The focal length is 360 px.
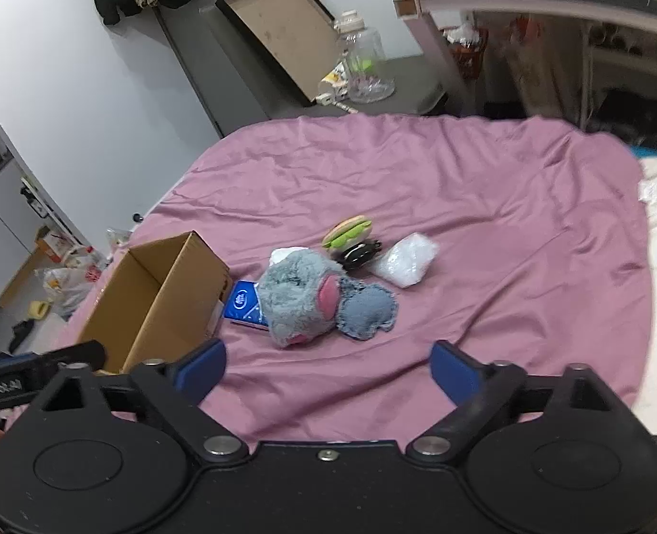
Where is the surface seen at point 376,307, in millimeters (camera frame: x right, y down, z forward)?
(46, 40, 343)

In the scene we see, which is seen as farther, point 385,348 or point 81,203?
point 81,203

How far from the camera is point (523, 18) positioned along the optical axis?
0.575 metres

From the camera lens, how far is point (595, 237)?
12.04 inches

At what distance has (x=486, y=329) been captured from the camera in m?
0.302

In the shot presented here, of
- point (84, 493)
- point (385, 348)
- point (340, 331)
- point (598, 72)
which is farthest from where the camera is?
point (598, 72)

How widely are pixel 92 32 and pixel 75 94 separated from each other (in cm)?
29.5

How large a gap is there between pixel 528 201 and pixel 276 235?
0.342 m

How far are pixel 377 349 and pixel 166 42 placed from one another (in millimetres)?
1755

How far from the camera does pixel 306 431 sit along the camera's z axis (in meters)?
0.297

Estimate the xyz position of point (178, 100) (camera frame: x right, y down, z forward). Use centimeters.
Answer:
(-74.3, -82.0, 151.3)

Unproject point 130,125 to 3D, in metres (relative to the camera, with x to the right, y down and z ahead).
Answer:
(-0.901, -0.636, 1.351)

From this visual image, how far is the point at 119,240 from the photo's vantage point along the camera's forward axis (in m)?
1.335

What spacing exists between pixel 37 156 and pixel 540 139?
1623mm

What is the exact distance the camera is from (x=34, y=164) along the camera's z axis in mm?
1029

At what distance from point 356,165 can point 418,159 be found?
10.0 cm

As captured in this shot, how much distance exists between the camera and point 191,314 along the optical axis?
374 mm

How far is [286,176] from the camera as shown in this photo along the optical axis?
59.1 centimetres

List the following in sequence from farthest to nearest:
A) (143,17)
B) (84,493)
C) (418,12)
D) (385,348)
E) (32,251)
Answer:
(32,251), (143,17), (418,12), (385,348), (84,493)

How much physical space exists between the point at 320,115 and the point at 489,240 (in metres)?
0.592

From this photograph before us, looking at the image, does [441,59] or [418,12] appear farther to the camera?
[441,59]

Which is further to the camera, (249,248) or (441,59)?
(441,59)

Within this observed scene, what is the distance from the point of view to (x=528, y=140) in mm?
437
